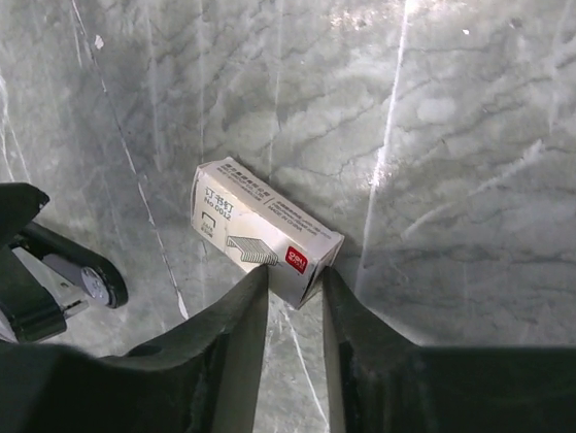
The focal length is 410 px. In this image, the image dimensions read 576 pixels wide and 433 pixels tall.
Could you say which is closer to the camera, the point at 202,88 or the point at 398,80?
the point at 398,80

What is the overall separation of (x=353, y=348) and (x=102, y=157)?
0.624 ft

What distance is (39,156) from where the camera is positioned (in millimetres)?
268

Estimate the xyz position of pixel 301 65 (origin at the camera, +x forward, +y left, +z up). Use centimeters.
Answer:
(12.4, -0.4, 4.6)

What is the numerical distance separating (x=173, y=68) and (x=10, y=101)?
166 mm

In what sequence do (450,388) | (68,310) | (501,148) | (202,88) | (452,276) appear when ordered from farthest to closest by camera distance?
(68,310)
(202,88)
(452,276)
(501,148)
(450,388)

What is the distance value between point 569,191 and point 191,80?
130mm

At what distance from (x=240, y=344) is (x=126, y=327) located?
0.759 ft

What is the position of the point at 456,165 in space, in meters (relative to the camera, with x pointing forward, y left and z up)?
(0.106, -0.045, 0.014)

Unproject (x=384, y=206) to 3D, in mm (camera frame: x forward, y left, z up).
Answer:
(125, -30, 3)

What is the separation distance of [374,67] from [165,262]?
0.157m

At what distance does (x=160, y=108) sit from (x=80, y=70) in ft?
0.189

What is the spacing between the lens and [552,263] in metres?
0.100

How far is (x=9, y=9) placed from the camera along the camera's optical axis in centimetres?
21.8

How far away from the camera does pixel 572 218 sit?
0.094 m

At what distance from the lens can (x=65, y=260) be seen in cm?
28.7

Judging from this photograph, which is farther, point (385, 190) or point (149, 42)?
point (149, 42)

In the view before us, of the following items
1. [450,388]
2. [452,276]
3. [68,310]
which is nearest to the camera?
[450,388]

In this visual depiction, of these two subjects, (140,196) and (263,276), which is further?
(140,196)

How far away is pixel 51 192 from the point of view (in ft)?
0.916

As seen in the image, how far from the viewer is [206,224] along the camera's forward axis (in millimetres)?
157

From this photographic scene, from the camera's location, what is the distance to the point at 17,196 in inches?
7.25

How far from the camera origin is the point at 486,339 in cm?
12.0
